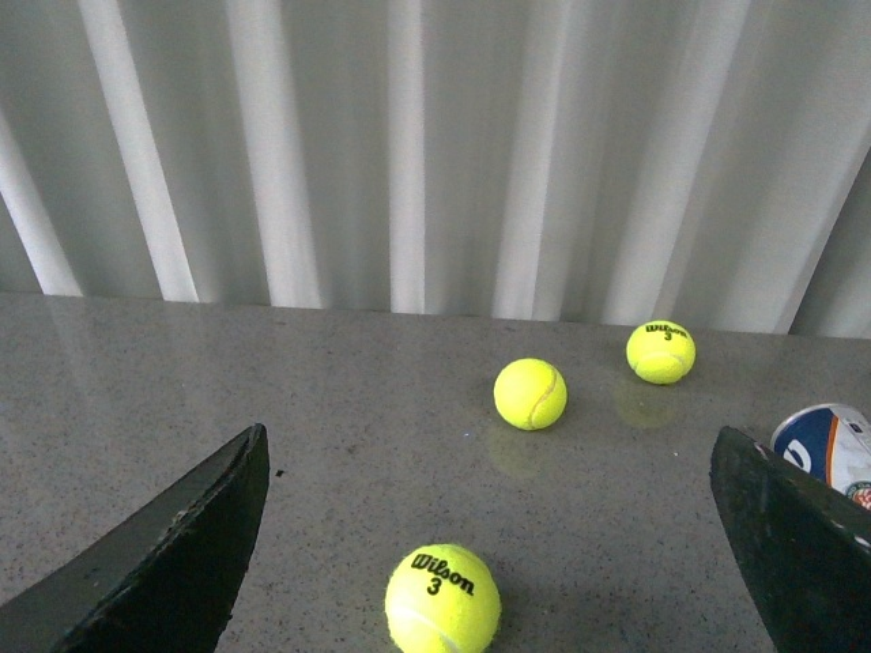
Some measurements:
Give me the in-plane correction for aiming the gripper at the ball at (442,606). No need to be exact.
Move the gripper 4 mm left and 208 mm down.

gripper to the can at (824,438): go left or go right?
The answer is right.

How deep is the ball at (442,606) relative to the fingertips, in the gripper's pointing direction? No need to be exact.
Something like 105 mm.

How far ahead of the fingertips, in the direction they point, is the can at (824,438)? No need to be exact.
The can at (824,438) is 200 mm ahead.

